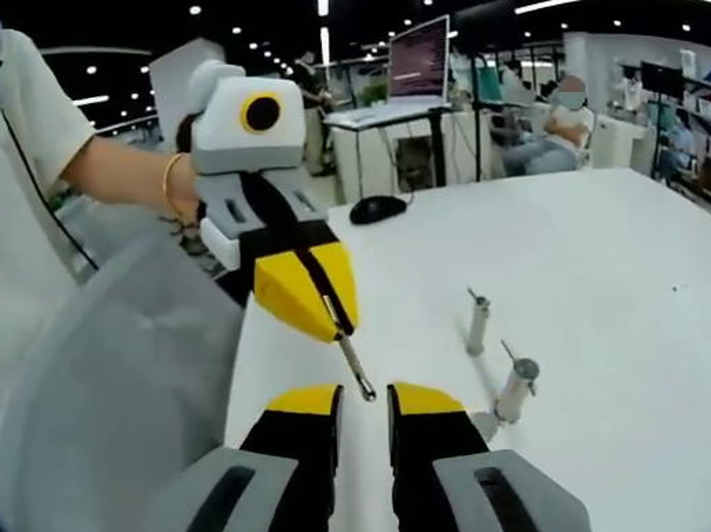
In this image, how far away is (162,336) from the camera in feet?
0.771

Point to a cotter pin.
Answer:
(355, 364)

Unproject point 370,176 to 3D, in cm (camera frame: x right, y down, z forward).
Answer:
(11.5, -67.9, 213.3)

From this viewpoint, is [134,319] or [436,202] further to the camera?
[436,202]

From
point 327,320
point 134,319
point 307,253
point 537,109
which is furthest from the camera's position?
point 537,109

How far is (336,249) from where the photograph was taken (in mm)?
151

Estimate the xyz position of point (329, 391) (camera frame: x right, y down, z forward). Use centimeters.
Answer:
(-1.0, 4.8, 10.4)

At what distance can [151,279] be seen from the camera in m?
0.252

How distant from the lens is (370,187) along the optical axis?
2180 millimetres

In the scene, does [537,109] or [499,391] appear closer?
[499,391]

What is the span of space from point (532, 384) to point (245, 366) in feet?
0.873

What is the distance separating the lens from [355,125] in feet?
1.862

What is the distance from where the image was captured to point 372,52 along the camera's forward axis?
4.351 meters

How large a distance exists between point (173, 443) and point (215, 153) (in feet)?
0.778

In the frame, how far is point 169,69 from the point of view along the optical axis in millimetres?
2480

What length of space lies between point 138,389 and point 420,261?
0.367 meters

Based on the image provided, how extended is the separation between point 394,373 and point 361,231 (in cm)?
29.4

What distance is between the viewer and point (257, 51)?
3.771 meters
